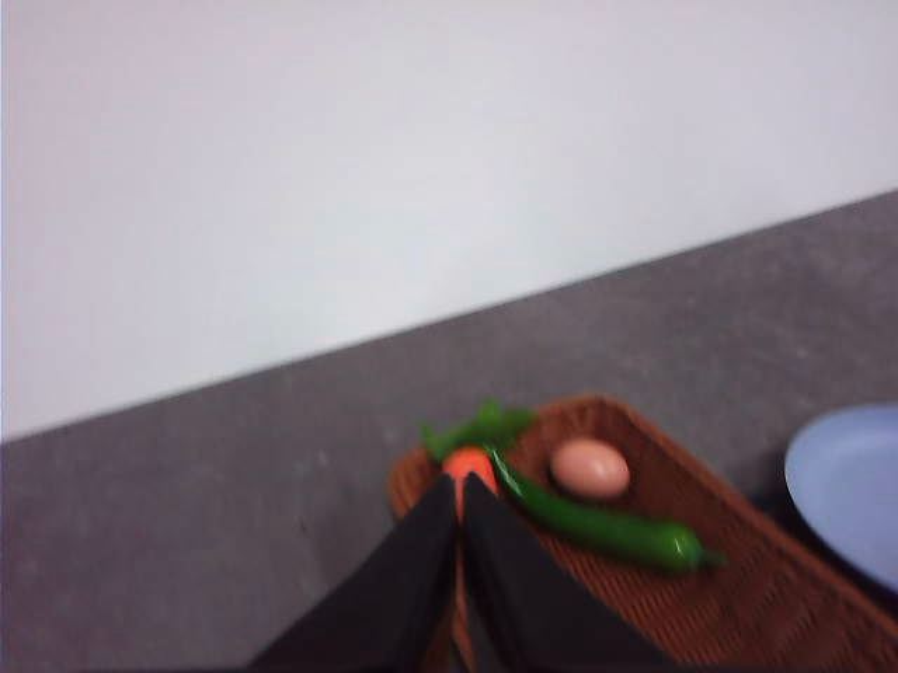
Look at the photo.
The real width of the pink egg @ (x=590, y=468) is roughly fifty-eight millimetres.
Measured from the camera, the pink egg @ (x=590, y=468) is four hundred seventy-seven millimetres away.
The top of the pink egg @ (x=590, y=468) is fifty-six millimetres above the table.
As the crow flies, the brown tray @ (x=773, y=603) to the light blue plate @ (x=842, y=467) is one hundred seventy-eight millimetres.
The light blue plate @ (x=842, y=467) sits four hundred ninety-eight millimetres from the camera.
